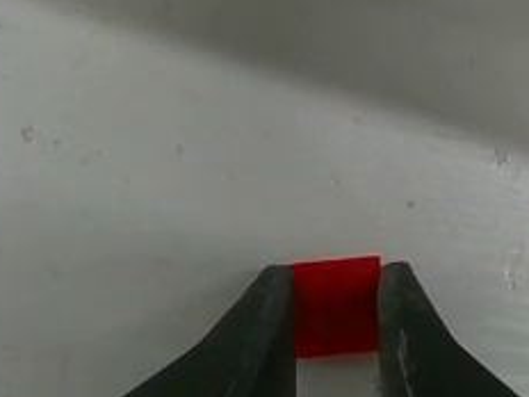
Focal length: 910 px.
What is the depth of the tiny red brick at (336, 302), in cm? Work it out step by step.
True size ≈ 1.6 cm
Endpoints: (336, 259), (338, 357)
Size in pixels = √((338 − 336)² + (357 − 259)²) = 98 px
Distance from the camera = focal length × true size / size in pixels = 910 × 1.6 / 98 = 14.9 cm
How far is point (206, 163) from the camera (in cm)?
15.7
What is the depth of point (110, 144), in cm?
15.8
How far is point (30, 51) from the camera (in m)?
0.159
